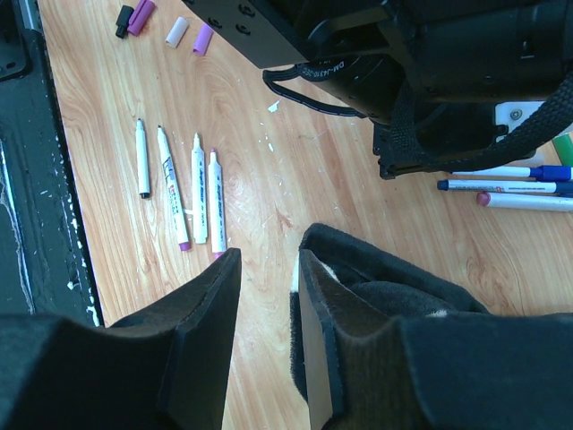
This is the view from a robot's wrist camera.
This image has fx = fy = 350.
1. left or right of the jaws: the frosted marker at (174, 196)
Left.
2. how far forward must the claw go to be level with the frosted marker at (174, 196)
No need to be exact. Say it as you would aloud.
One hundred fifty-four millimetres.
